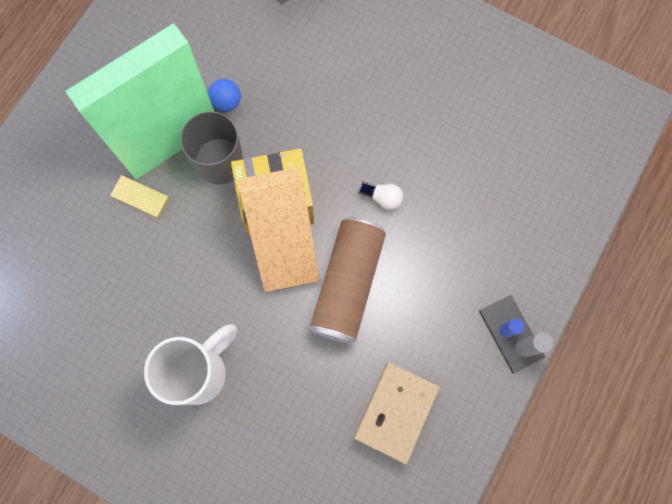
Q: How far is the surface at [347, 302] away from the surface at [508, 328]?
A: about 17 centimetres
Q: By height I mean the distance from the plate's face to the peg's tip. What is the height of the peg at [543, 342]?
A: about 7 centimetres
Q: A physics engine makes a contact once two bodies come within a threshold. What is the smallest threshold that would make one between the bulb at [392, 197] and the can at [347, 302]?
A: about 3 centimetres
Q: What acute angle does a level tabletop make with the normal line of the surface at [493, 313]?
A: about 90°
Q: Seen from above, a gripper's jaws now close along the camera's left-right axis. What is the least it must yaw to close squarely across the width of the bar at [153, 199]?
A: about 69°
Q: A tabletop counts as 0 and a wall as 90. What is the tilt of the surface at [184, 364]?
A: about 0°
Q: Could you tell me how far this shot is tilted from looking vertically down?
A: about 13°
